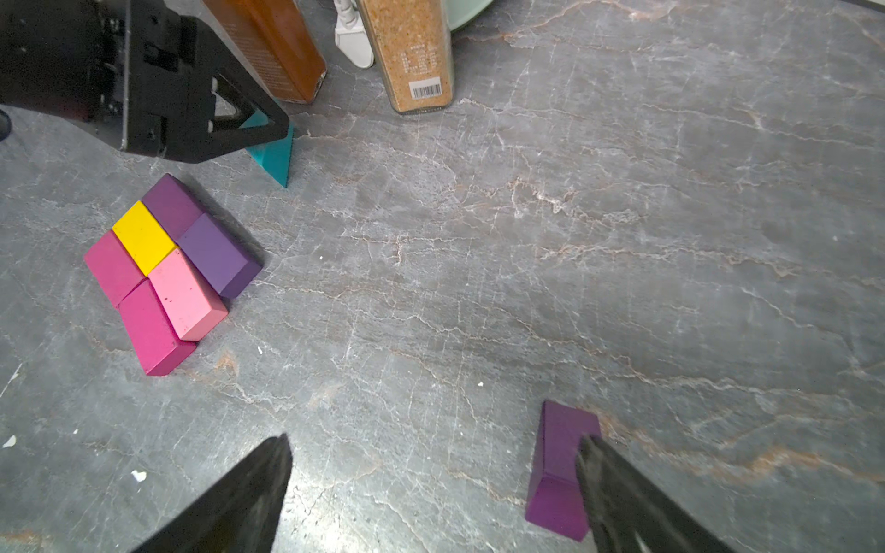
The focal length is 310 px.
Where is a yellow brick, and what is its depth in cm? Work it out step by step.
Pixel: (149, 244)
Edges: (127, 250), (159, 224)
Size in the image = √((159 - 127)² + (250 - 224)²) = 41 px
Real size ≈ 3.0 cm
Depth = focal length × real size / size in the image = 310 × 3.0 / 41 = 22.7 cm
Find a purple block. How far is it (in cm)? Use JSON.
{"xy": [228, 267], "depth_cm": 21.8}
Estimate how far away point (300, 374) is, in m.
0.203
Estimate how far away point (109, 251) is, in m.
0.241
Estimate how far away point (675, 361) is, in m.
0.172
